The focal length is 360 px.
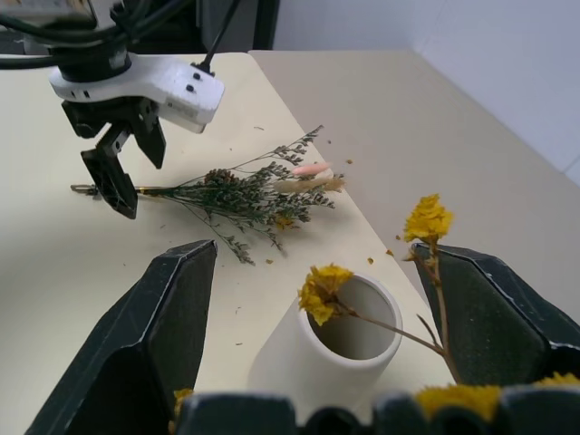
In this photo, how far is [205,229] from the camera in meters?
0.372

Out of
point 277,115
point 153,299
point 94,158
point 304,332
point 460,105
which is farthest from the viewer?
point 460,105

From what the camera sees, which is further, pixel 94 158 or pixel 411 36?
pixel 411 36

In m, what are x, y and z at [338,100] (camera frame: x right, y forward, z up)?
(0.089, 0.612, 0.199)

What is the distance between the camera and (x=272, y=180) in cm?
37.8

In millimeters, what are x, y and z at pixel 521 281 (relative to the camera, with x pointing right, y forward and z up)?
(47, 71, -13)

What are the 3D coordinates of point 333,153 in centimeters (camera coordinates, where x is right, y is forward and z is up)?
(6.7, 50.6, 8.9)

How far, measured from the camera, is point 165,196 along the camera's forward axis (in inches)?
14.90

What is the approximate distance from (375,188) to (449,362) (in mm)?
402

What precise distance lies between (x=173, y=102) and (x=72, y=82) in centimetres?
6.7

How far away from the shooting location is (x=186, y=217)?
37.7 cm

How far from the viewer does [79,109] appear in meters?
0.256

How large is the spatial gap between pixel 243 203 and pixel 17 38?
222 mm

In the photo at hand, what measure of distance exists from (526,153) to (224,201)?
0.562 metres

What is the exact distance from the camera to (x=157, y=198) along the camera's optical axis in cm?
38.2

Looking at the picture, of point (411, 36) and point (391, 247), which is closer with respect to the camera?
point (391, 247)

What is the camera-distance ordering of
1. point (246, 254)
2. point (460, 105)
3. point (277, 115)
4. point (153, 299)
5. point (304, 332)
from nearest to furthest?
point (153, 299), point (304, 332), point (246, 254), point (277, 115), point (460, 105)

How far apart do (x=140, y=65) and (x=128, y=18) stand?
38mm

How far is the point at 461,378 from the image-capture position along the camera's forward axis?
81mm

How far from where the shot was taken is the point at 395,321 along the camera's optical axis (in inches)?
7.88

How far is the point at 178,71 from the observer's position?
0.263 m

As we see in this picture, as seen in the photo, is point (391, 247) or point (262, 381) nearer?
point (262, 381)
